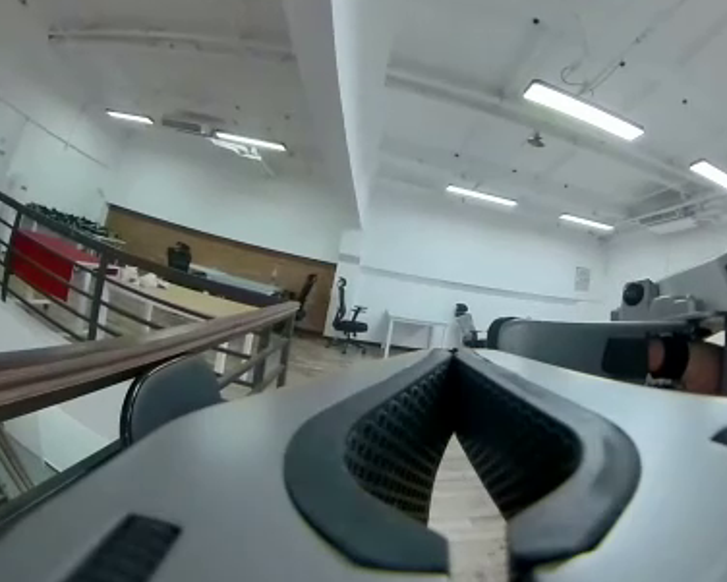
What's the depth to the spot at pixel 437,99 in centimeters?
271 cm
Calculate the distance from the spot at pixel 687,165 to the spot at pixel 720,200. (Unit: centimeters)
84 cm
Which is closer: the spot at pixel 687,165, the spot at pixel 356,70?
the spot at pixel 356,70
